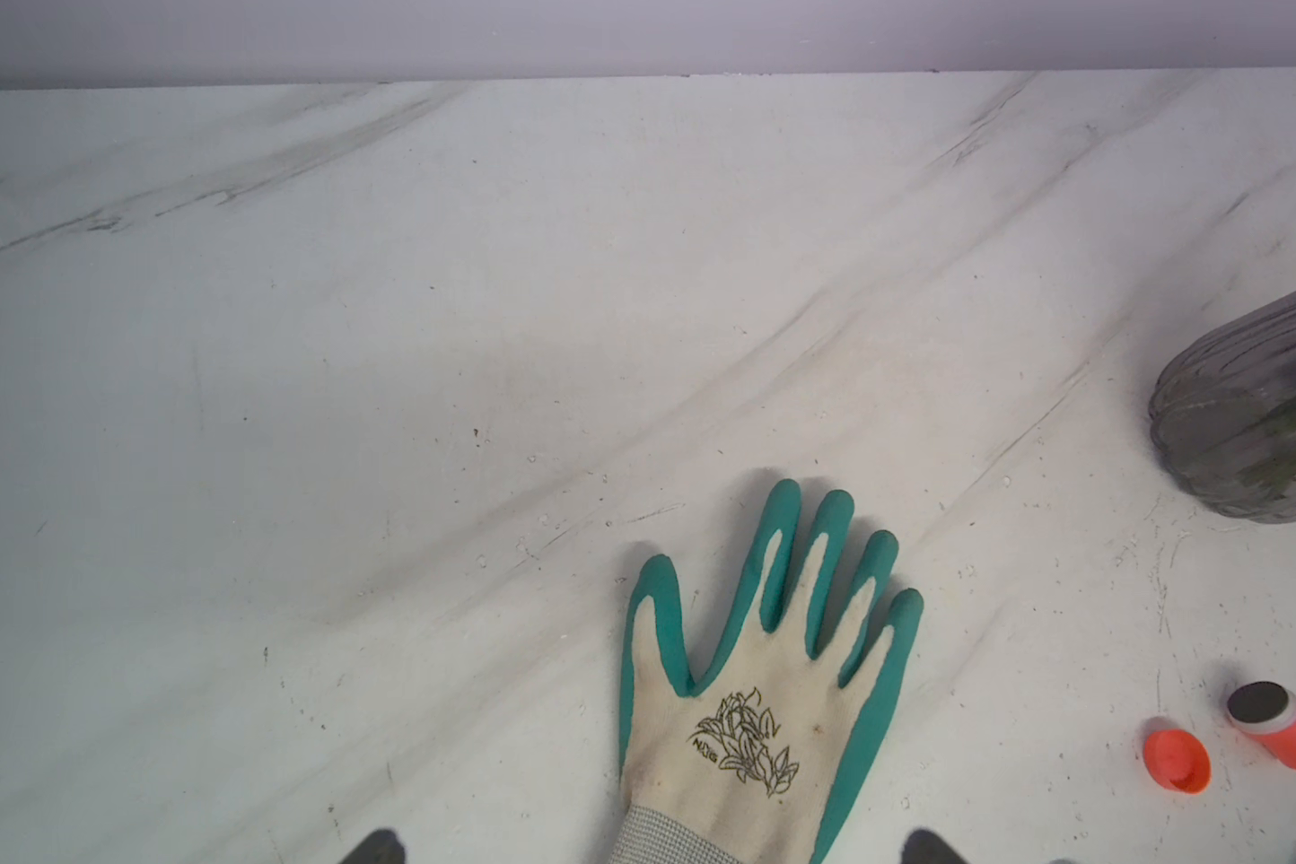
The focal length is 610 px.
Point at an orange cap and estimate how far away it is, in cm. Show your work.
Position in the image: (1174, 757)
Endpoints: (1144, 762), (1210, 762)
Span in pixels = 1210 - 1144 = 66 px
Real span ≈ 3.2 cm
Distance = focal length * real span / span in pixels = 610 * 3.2 / 66 = 29.6 cm
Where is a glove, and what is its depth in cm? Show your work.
Position in the image: (749, 749)
Endpoints: (620, 739), (852, 804)
Span in pixels = sqrt((852 - 620)^2 + (804 - 739)^2) = 241 px
Real span ≈ 10.2 cm
Distance = focal length * real span / span in pixels = 610 * 10.2 / 241 = 25.8 cm
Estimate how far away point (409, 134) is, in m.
0.35
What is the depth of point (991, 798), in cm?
27.2
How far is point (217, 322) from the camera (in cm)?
30.3
